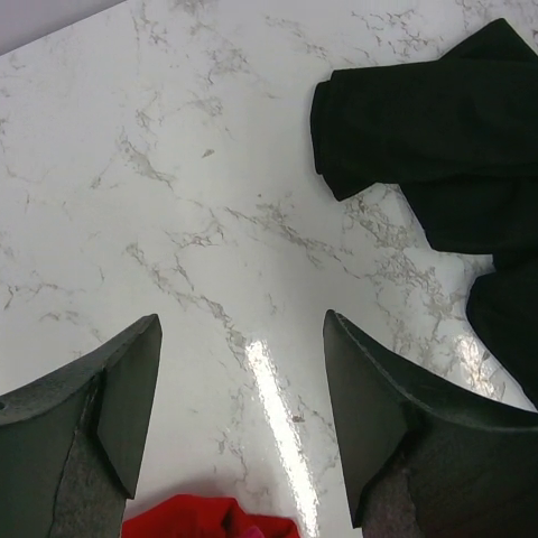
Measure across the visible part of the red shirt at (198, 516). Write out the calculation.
Physical size ≈ 12.1 cm
Edge pixels: (135, 516), (276, 516)
Size in pixels = 276 − 135 = 141 px
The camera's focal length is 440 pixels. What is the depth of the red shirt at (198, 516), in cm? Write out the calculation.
Depth = focal length × physical size ÷ size in pixels = 440 × 12.1 ÷ 141 = 37.8 cm
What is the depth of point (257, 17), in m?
0.40
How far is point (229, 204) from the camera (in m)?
0.40
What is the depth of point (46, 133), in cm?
42.5
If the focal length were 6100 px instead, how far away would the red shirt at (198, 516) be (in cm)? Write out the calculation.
Depth = focal length × physical size ÷ size in pixels = 6100 × 12.1 ÷ 141 = 523.5 cm
